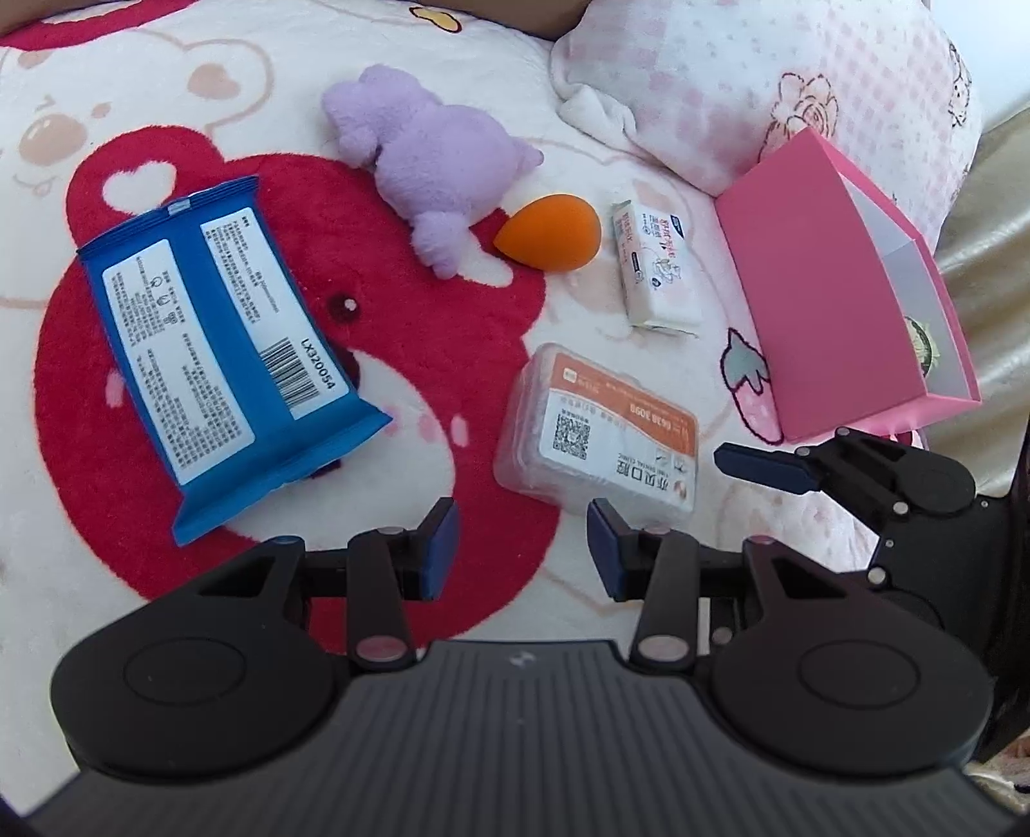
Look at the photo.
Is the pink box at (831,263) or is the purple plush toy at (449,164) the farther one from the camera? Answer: the pink box
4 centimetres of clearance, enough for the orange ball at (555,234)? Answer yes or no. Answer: no
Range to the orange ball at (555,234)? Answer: 8.9 inches
